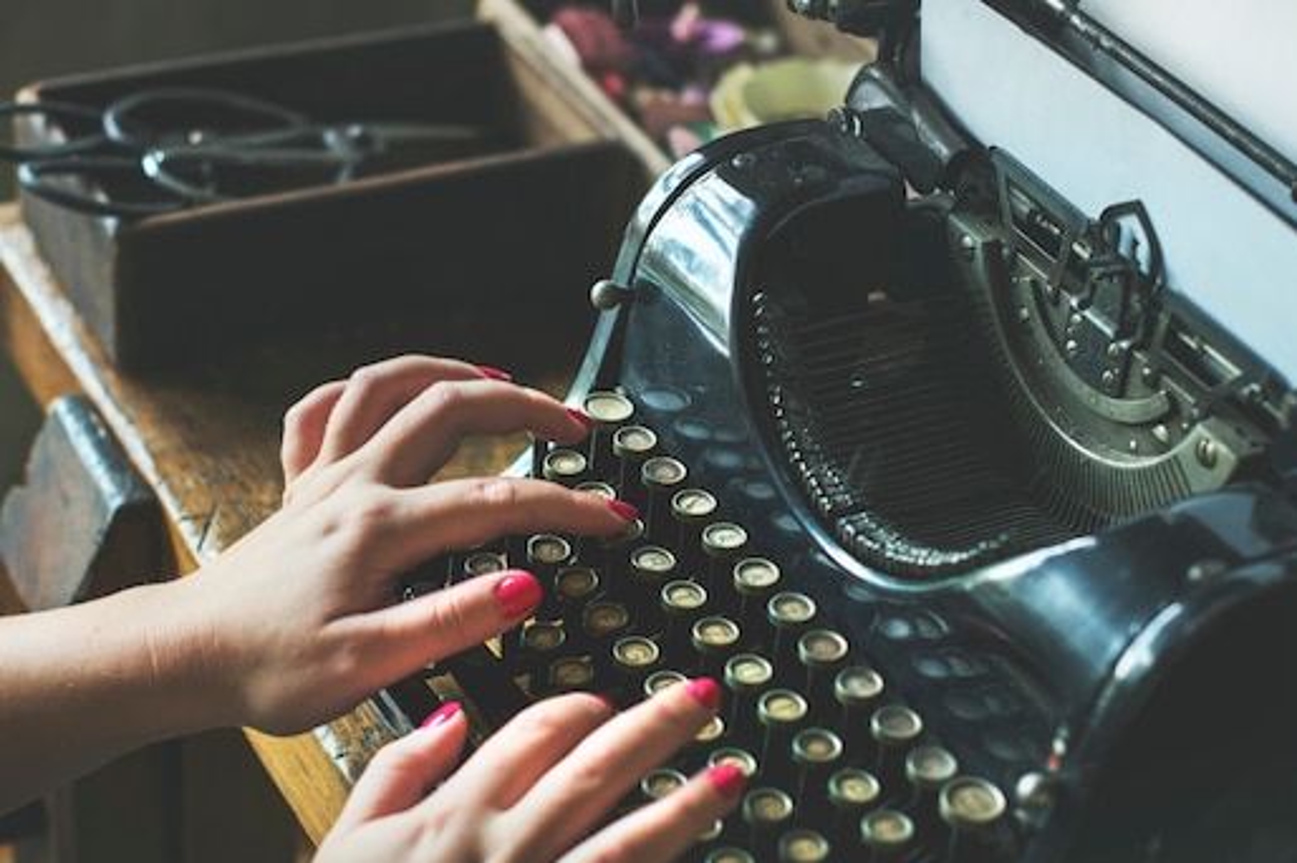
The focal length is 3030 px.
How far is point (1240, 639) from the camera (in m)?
0.920
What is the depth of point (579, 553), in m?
1.068
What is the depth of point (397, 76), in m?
1.461
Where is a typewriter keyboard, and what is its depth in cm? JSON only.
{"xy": [778, 720], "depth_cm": 97.1}
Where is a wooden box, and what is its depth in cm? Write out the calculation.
Location: (359, 233)
Opposite edges: (46, 258), (647, 177)
Size in pixels = √((647 − 46)² + (258 − 177)²) = 606 px
True size ≈ 26.6 cm
Distance from the camera = focal length × true size ÷ size in pixels = 3030 × 26.6 ÷ 606 = 133.0 cm
